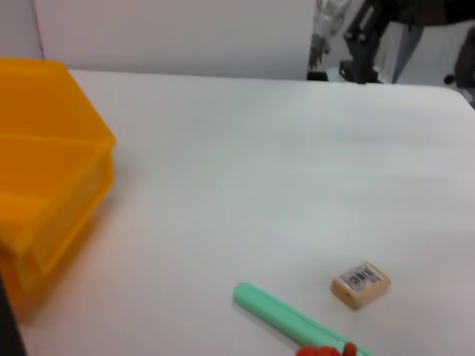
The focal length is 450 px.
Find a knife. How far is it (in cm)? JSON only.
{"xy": [286, 318], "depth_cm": 27.6}
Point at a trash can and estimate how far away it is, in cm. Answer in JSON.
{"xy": [44, 170], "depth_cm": 37.3}
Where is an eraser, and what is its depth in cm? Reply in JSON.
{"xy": [359, 283], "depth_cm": 29.6}
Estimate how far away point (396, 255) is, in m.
0.341
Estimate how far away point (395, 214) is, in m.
0.385
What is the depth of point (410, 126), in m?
0.531
